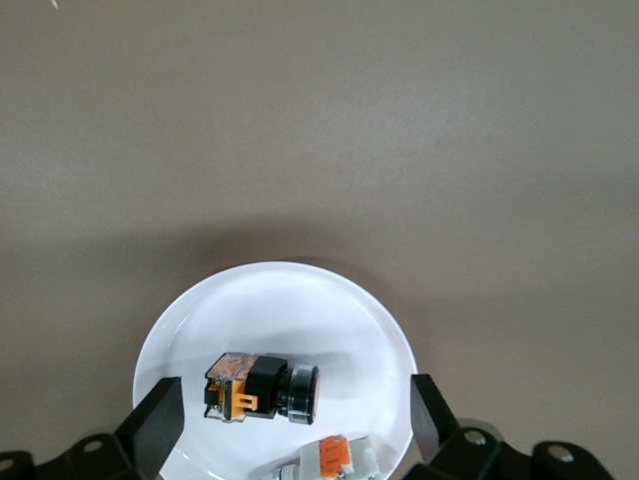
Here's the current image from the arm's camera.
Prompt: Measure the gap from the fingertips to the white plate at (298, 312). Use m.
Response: ~0.09 m.

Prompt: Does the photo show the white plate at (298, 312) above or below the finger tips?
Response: Above.

